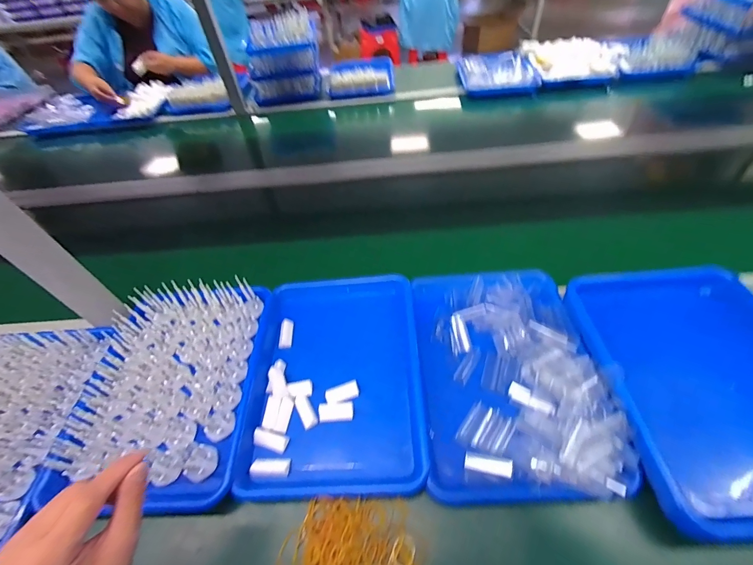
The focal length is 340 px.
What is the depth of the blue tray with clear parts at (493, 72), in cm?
120.7
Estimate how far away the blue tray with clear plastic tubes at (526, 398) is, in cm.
47.9
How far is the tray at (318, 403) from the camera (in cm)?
51.2
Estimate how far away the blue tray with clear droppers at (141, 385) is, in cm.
48.5
